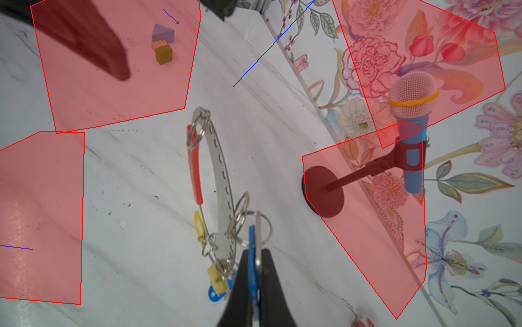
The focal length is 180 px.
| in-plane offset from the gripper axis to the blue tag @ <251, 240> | Left: 0.000 m / up: 0.023 m |
